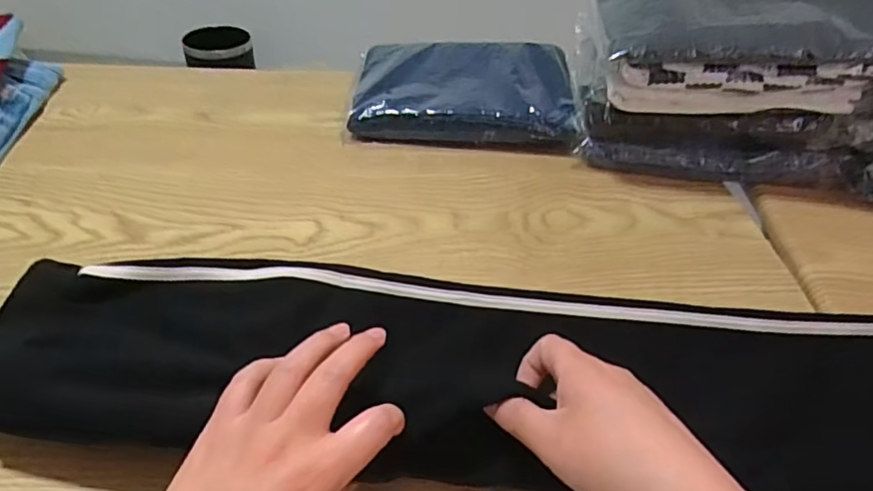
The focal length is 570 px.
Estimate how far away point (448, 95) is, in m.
0.637
